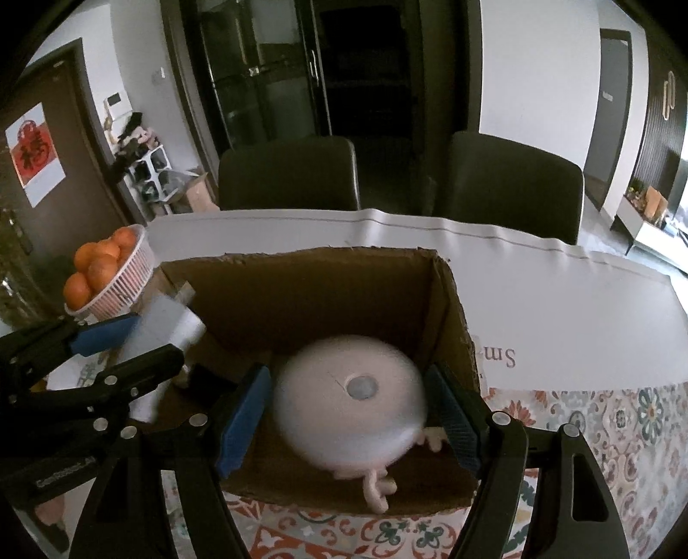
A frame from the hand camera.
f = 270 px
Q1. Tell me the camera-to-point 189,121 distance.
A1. 112 cm.

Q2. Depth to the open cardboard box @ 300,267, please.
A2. 18 cm.

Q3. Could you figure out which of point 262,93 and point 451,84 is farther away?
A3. Point 262,93.

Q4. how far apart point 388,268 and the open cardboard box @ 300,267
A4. 6 cm.

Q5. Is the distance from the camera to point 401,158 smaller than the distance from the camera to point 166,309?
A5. No.

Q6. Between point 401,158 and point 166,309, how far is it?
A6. 148 cm.

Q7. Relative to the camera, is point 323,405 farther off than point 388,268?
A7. No.

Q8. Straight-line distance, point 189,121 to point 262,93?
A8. 49 cm.

